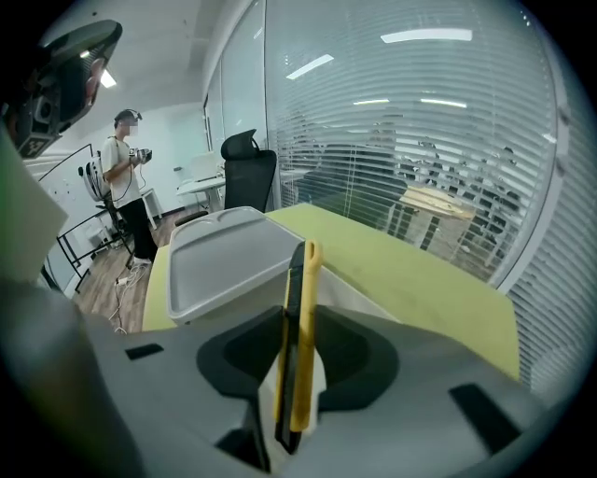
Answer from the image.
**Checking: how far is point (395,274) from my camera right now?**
Roughly 0.253 metres from the viewpoint.

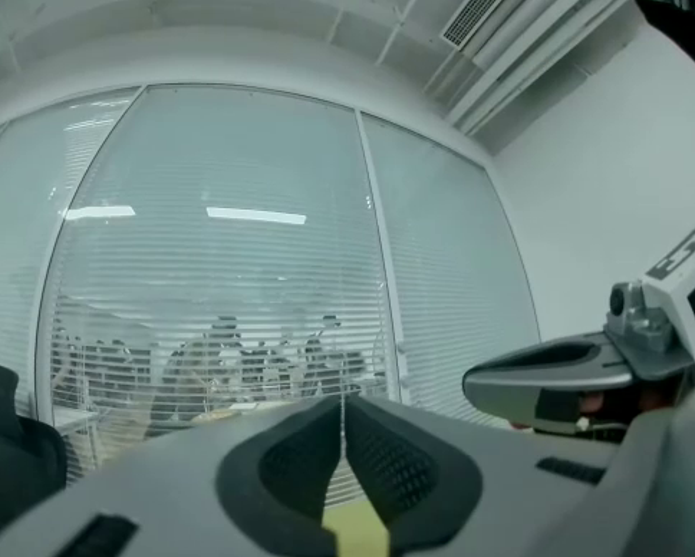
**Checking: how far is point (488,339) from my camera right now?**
Roughly 0.818 metres from the viewpoint.

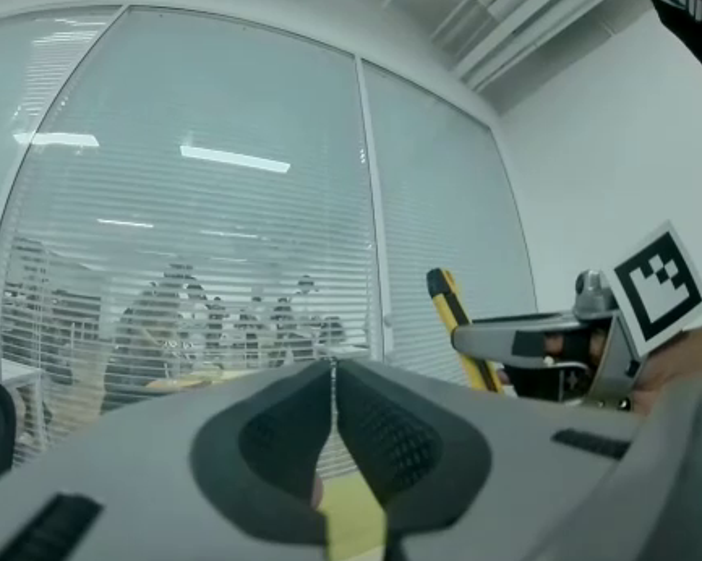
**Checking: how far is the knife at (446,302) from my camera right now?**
Roughly 0.229 metres from the viewpoint.

